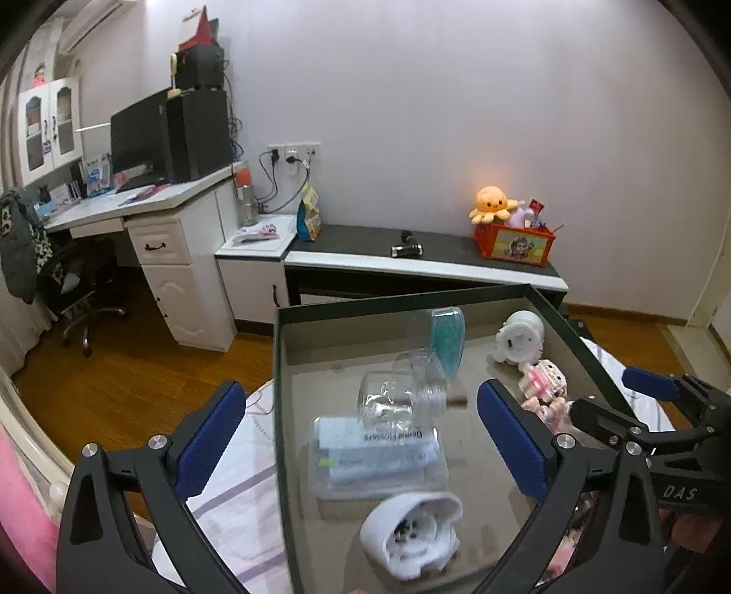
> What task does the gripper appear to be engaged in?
Picking or sorting small items
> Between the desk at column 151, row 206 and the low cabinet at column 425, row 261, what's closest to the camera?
The closer one is the desk.
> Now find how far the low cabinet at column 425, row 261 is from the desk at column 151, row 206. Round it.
Looks like 103 centimeters.
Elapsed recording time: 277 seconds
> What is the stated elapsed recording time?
The stated elapsed recording time is 277 seconds.
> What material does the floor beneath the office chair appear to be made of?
The floor appears to be made of wood or a wood-like laminate.
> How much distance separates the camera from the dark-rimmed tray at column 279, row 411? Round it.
It's 17 centimeters away.
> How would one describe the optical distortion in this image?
Wide-angle fisheye distortion
